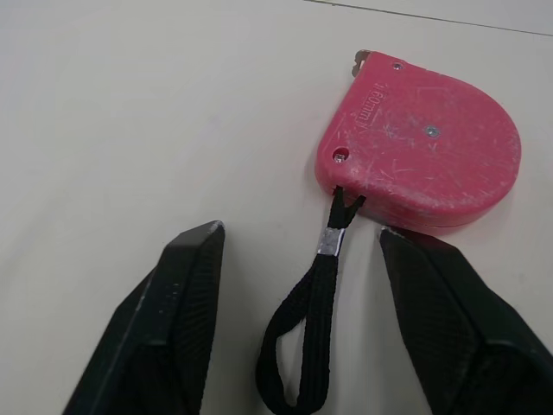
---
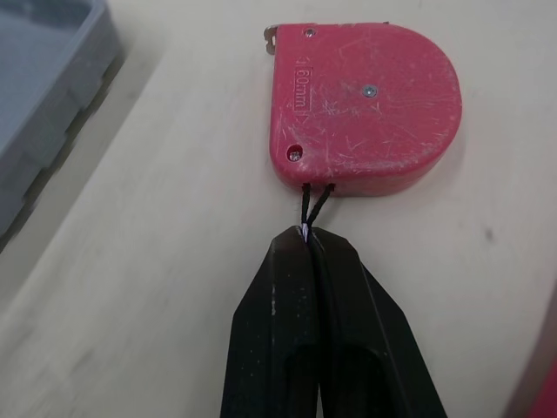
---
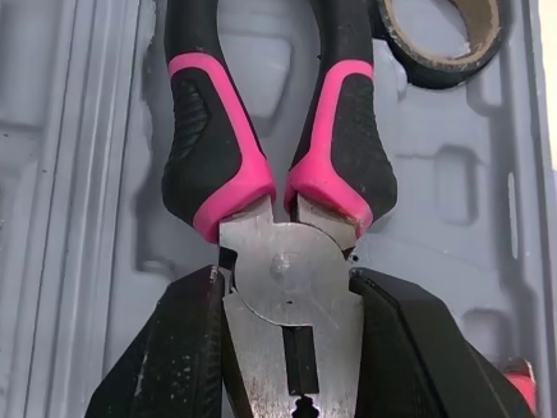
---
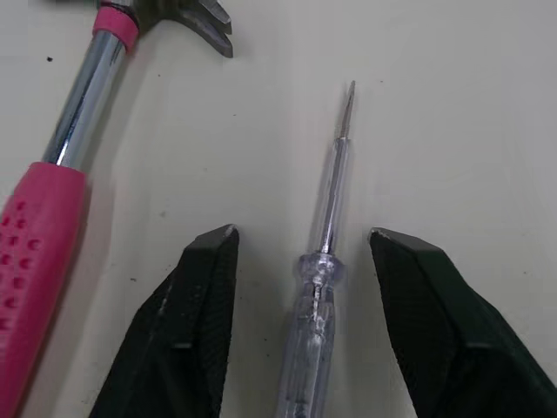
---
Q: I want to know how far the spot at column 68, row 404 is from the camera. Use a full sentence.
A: The spot at column 68, row 404 appears at a camera distance of 8.6 centimeters.
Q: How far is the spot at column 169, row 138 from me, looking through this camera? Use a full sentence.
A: The scene depth at the spot at column 169, row 138 is 11.1 centimeters.
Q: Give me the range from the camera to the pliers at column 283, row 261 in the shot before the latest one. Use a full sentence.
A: The estimated depth of the pliers at column 283, row 261 in the shot before the latest one from the camera is 8.9 centimeters.
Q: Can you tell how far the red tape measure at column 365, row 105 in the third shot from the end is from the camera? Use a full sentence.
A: In camera coordinates, the red tape measure at column 365, row 105 in the third shot from the end has a depth of 9.9 centimeters.
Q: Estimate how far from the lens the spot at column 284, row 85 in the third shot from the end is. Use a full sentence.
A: From the look of it, the spot at column 284, row 85 in the third shot from the end is 10.4 centimeters from the camera.
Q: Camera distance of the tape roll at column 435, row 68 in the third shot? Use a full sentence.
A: The tape roll at column 435, row 68 in the third shot has a depth from the camera of 14.9 centimeters.
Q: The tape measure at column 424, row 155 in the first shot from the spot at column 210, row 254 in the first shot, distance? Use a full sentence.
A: The 3D distance between the tape measure at column 424, row 155 in the first shot and the spot at column 210, row 254 in the first shot comes to 6.8 centimeters.
